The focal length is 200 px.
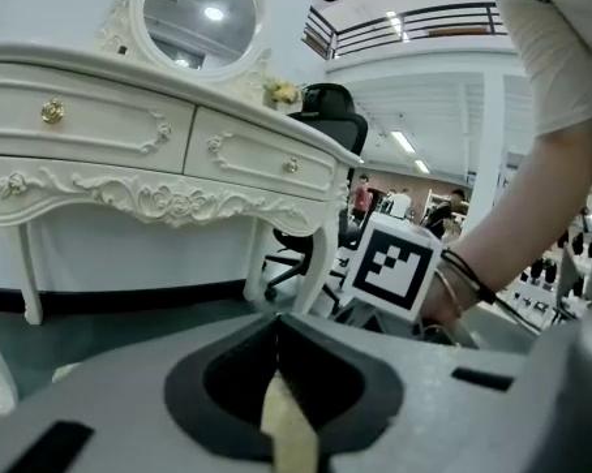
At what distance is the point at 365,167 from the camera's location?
19.051 ft

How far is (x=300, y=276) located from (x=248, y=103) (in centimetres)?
123.6

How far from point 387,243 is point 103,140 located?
1.188ft

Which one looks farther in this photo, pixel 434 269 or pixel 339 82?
pixel 339 82

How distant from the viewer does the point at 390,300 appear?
143 millimetres

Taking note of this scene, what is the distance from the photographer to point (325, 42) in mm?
2540

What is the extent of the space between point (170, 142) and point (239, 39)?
11.414 ft

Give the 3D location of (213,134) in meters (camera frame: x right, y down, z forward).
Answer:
(-0.139, -0.171, 0.288)

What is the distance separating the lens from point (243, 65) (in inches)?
22.45

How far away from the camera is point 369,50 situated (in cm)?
209.7

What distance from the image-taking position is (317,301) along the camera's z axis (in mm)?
1154

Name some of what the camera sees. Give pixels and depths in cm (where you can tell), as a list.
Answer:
- black office chair (324, 111): 79.3 cm
- white carved dressing table (124, 130): 19.6 cm
- oval mirror (204, 7)

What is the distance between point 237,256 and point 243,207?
1.978ft

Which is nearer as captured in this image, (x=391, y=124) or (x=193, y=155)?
(x=193, y=155)

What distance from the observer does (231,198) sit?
1.158ft

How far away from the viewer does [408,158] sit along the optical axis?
16.404 feet

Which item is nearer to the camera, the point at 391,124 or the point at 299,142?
the point at 299,142

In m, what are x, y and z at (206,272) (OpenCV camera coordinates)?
(-0.403, 0.173, 0.843)
